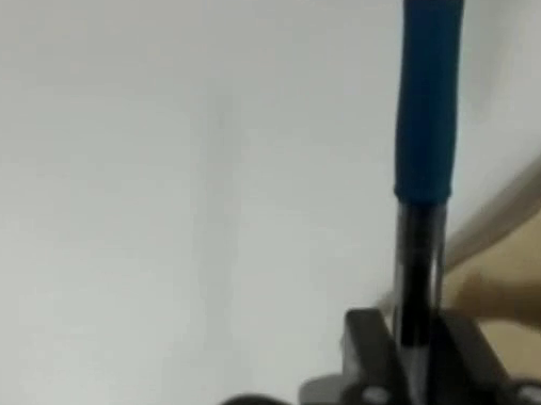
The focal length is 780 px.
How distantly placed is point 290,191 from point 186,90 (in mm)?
44

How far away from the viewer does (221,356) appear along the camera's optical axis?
263 millimetres

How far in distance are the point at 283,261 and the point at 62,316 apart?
75mm

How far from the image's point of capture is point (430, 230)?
153 millimetres

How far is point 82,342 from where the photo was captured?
0.258m

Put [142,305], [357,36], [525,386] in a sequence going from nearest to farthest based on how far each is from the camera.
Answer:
1. [525,386]
2. [357,36]
3. [142,305]

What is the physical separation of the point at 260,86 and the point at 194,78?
0.063 feet

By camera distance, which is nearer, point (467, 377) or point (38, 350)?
point (467, 377)

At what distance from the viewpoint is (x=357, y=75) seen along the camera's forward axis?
23.2 cm

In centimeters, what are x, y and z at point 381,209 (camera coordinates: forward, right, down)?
(24.8, 3.5, 0.2)

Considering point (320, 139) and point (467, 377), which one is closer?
point (467, 377)

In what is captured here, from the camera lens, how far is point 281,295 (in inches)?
10.07

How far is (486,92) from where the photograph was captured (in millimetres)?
237

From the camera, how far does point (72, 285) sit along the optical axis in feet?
0.822

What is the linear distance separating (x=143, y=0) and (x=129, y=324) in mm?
103

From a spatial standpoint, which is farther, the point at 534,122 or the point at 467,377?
the point at 534,122

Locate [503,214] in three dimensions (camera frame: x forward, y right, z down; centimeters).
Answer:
(25.2, 7.4, 0.4)

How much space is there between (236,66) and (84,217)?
0.066 meters

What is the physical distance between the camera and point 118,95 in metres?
0.230

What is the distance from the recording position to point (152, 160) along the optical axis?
237 mm

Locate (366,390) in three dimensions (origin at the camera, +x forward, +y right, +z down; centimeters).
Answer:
(12.7, 1.6, 3.1)

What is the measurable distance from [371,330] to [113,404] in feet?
0.468

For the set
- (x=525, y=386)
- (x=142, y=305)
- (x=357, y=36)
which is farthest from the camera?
(x=142, y=305)
